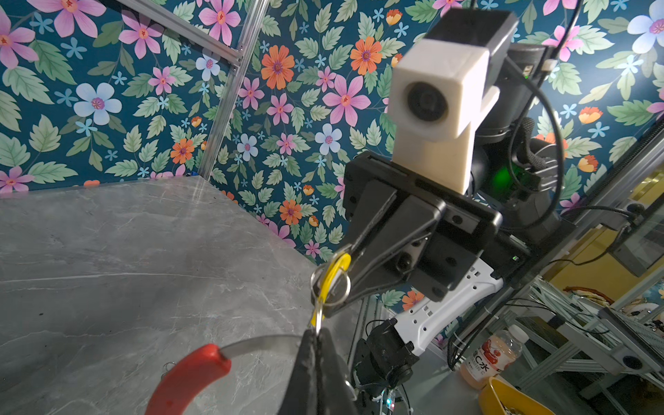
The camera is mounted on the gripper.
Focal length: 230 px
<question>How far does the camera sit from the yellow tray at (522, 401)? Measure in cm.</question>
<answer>61.7 cm</answer>
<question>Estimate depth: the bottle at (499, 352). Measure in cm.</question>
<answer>60.6 cm</answer>
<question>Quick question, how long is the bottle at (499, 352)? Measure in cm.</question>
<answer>19.6 cm</answer>
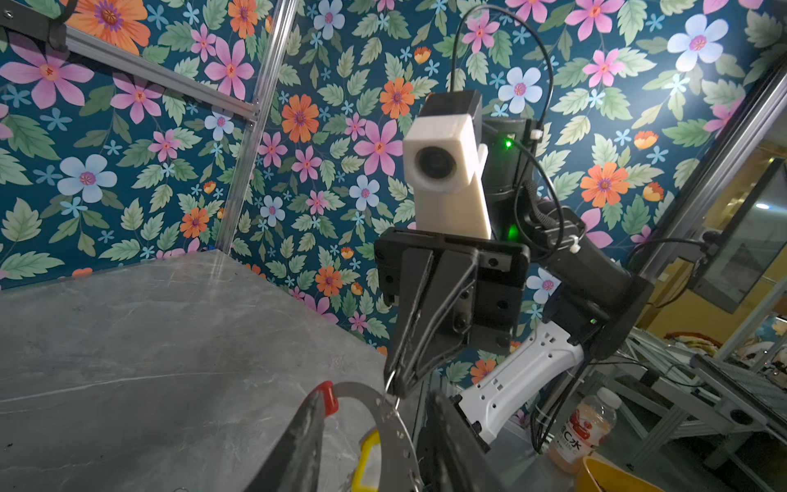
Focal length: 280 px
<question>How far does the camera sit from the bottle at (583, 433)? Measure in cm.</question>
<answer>60.0 cm</answer>
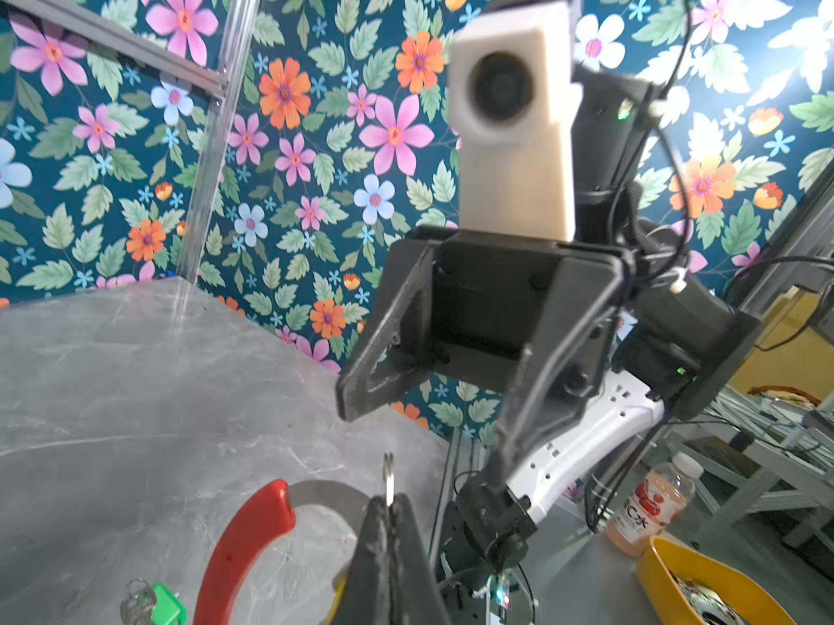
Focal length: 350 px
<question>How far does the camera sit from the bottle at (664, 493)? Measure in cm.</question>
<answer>59.9 cm</answer>
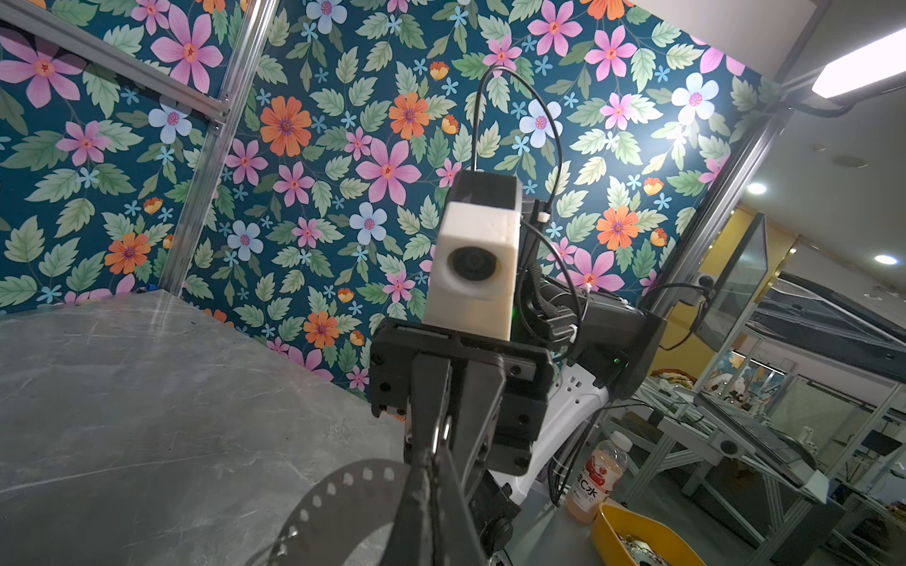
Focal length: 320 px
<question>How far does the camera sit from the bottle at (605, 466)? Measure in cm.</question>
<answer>67.4 cm</answer>
